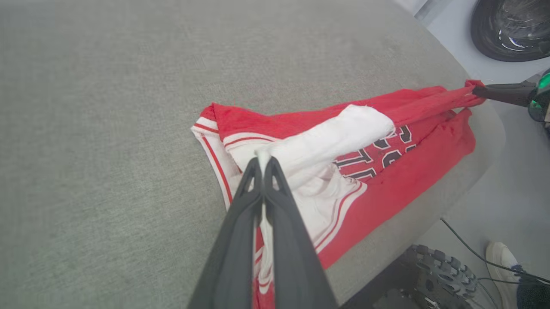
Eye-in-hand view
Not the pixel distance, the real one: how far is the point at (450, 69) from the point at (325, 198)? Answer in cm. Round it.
Looks like 47 centimeters.
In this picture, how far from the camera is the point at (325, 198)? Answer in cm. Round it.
23 centimeters from the camera.
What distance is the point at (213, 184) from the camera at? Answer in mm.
About 213 millimeters.
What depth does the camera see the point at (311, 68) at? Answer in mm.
The point at (311, 68) sits about 321 millimeters away.
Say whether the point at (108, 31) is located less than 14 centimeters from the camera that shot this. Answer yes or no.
no
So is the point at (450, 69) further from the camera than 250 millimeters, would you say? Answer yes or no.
yes
